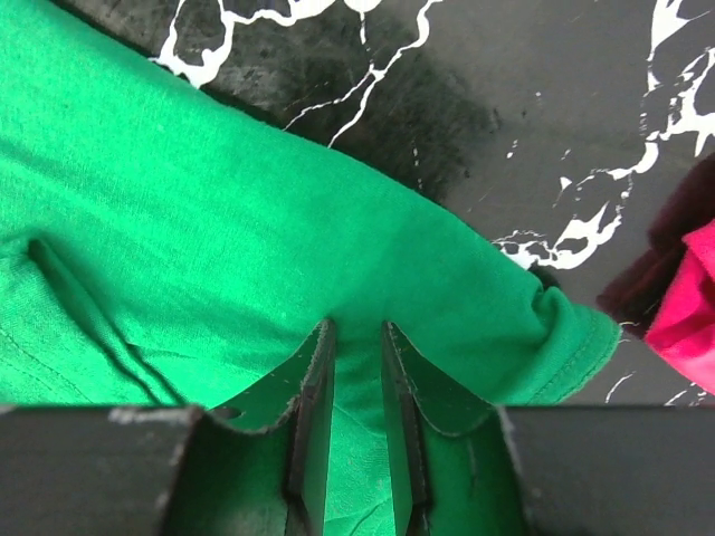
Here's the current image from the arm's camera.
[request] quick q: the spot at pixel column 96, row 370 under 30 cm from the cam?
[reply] yes
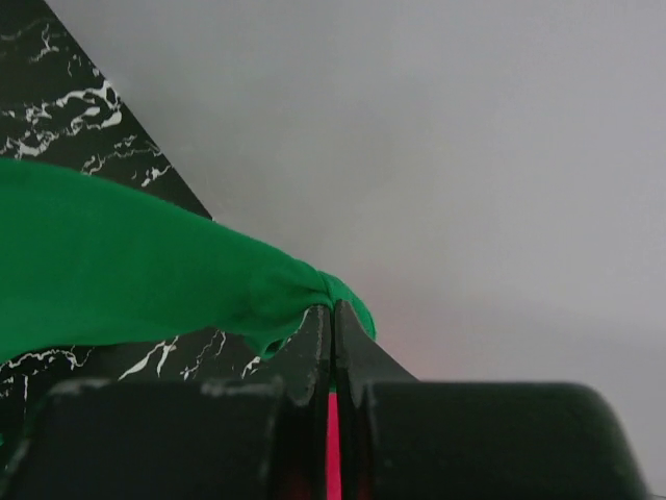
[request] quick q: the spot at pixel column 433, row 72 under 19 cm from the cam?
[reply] no
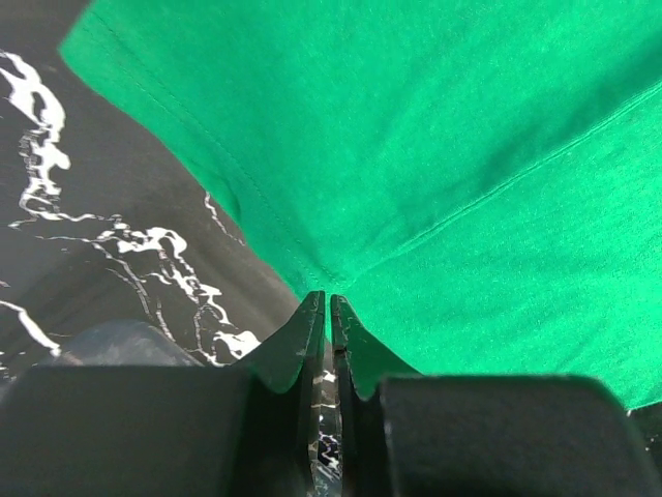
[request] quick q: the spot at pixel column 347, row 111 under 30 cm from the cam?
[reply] yes
